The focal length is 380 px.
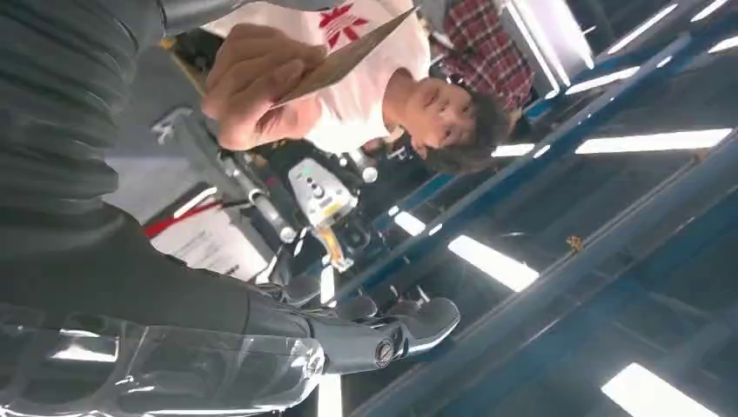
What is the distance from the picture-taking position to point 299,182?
80.37 inches

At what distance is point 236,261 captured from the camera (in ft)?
20.516

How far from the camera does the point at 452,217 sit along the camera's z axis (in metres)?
4.315

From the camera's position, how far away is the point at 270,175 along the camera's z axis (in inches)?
84.31

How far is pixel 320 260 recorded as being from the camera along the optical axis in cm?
662.1

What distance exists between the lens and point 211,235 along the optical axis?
6042 mm

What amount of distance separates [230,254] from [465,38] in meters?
5.234

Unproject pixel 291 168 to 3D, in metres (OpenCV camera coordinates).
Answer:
(-0.421, -0.233, 2.025)

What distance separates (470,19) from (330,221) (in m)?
1.414

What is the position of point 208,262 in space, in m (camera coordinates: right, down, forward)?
(-2.607, 0.834, 6.073)

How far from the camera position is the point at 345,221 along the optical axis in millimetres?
2206

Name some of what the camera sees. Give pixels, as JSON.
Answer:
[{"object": "card", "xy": [344, 56]}]

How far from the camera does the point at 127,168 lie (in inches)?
139.08
